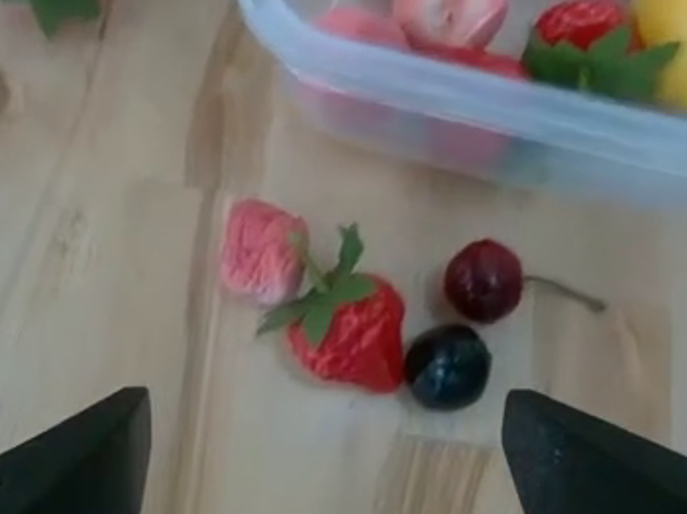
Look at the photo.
- Which side edge of the image is the strawberry at pixel (342,320) not nearer to than the cherry at pixel (448,359), left or right?
A: left
B: right
- B
- A person stands across from the camera looking straight at it. To that person, is the strawberry at pixel (342,320) on the left or right side of the cherry at pixel (448,359)?
A: left
B: right
- B
